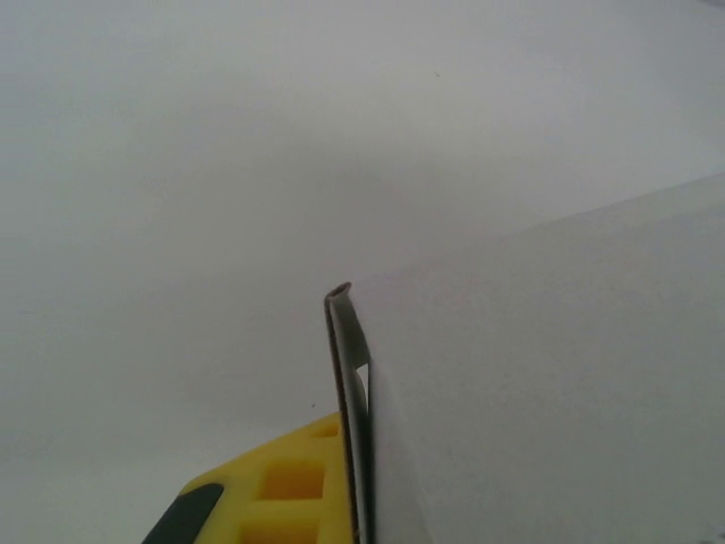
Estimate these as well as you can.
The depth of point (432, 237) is 28.1 cm.
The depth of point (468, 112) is 34.4 cm.
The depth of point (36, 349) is 18.9 cm.
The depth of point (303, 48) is 31.9 cm.
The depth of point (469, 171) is 31.6 cm.
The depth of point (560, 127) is 37.2 cm.
